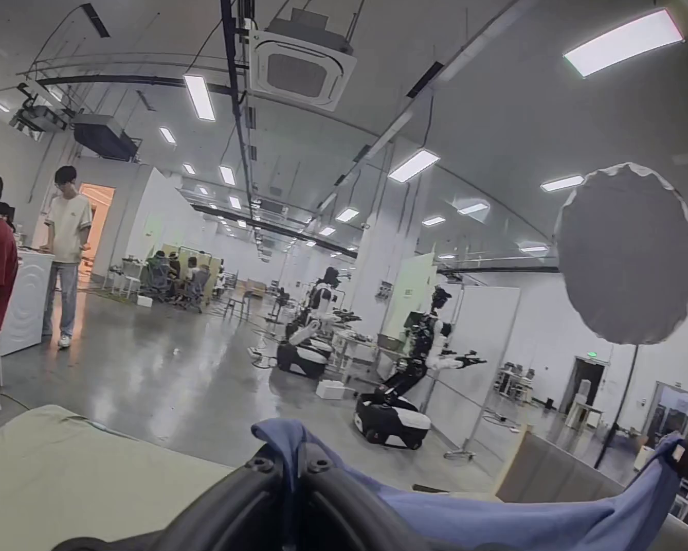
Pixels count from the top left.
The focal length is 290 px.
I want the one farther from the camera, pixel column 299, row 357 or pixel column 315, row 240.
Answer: pixel column 315, row 240
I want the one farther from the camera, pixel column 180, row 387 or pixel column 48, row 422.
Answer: pixel column 180, row 387
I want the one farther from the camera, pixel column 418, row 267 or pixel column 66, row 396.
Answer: pixel column 418, row 267
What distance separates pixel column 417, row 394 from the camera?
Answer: 3.7 meters
